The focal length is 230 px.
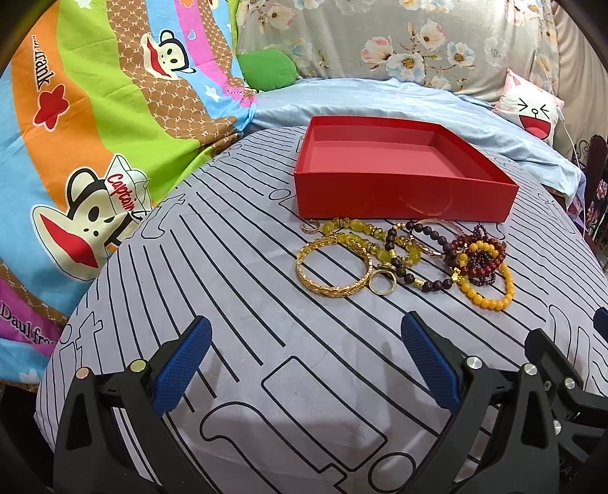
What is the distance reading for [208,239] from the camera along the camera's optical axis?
219 millimetres

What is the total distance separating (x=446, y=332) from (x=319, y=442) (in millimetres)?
106

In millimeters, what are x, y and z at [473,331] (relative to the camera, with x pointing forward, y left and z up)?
(124, -119, -60)

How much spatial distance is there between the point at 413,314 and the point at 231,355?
111mm

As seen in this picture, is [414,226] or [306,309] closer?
[306,309]

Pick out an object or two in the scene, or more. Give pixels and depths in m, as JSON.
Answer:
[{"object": "empty red box", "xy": [403, 198], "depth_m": 0.197}]

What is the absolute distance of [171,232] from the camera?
233 mm

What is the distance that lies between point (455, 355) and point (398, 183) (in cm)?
15.4

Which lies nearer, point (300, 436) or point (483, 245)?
point (300, 436)

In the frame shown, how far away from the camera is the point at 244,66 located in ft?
2.799

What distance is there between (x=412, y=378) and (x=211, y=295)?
15.3cm

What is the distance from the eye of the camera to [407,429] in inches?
3.46

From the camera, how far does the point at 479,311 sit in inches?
5.28

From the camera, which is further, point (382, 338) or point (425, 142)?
point (425, 142)

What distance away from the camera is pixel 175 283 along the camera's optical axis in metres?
0.180

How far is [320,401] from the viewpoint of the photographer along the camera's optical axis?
0.359 feet

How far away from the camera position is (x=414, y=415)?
0.307 feet

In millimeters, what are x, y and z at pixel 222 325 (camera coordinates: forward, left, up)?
(151, 57, -55)
